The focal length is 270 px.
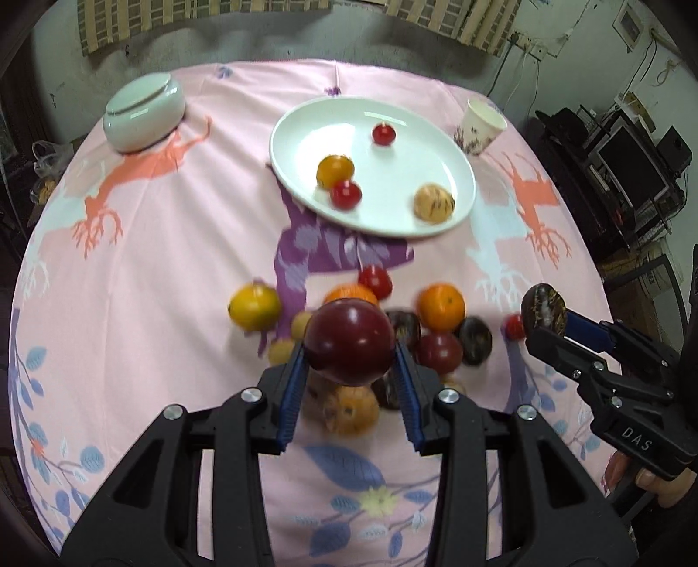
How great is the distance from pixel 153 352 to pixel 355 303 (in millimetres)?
196

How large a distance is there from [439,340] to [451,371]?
30mm

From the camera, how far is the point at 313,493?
0.163 metres

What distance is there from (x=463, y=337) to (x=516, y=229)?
20.3 cm

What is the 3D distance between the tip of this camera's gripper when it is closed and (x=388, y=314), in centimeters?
9.7

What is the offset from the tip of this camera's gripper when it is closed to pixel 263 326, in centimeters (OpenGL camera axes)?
(-6.6, -0.3, -6.8)

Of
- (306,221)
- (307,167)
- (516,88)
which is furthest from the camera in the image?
(516,88)

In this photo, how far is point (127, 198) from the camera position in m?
0.233

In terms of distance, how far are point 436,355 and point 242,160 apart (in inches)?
11.66

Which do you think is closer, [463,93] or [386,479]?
[386,479]

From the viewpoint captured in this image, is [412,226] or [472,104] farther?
[472,104]

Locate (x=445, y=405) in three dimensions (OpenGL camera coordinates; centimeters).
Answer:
(2.9, -3.9, -7.2)

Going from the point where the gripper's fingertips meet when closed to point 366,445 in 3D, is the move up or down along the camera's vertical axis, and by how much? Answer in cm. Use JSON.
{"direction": "down", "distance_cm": 10.3}

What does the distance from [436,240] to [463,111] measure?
1.143 ft

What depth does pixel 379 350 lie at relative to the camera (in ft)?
0.339

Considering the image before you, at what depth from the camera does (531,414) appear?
0.060 meters

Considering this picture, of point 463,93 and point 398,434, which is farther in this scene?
point 463,93

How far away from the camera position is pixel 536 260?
304 millimetres

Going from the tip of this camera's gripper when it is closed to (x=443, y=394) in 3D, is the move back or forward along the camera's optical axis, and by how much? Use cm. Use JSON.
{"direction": "back", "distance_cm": 5.4}

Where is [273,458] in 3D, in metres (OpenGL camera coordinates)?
(-0.060, -0.143, -0.171)

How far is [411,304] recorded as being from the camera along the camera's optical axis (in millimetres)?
251

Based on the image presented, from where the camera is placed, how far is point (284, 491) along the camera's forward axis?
0.159 metres

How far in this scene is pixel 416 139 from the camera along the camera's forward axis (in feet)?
1.154

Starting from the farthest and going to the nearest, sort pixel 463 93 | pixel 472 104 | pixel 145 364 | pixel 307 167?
pixel 463 93 > pixel 472 104 > pixel 307 167 > pixel 145 364

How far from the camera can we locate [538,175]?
38.5 cm

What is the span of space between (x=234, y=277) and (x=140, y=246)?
118 mm

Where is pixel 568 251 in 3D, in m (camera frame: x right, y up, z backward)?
(0.350, 0.042, -0.321)
